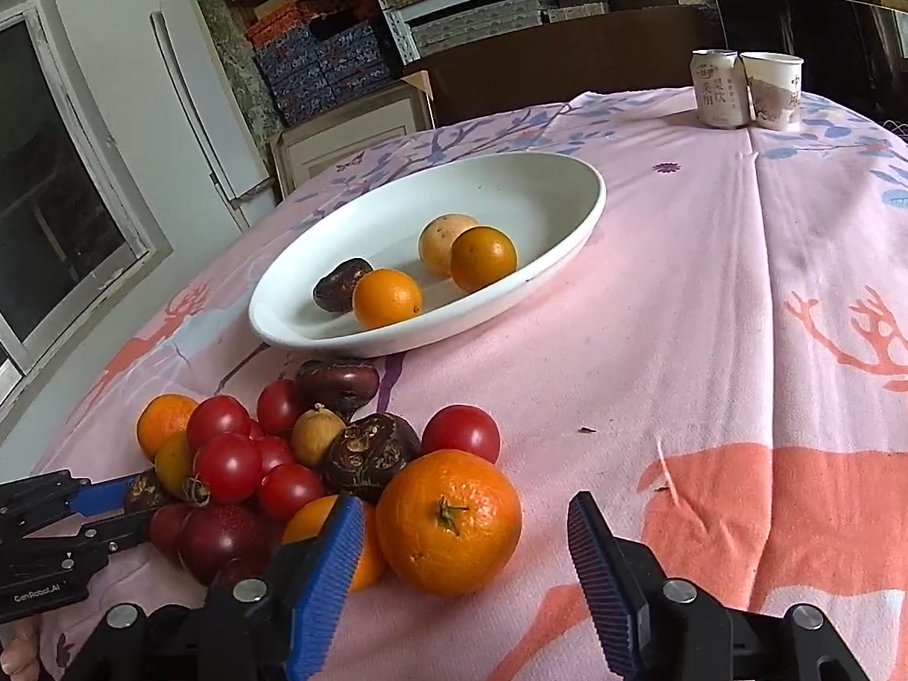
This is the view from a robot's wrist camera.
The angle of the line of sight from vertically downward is 58 deg.
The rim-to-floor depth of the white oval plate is 32 mm.
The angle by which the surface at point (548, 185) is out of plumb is 53 deg.
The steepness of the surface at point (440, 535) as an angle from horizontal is 43 deg.
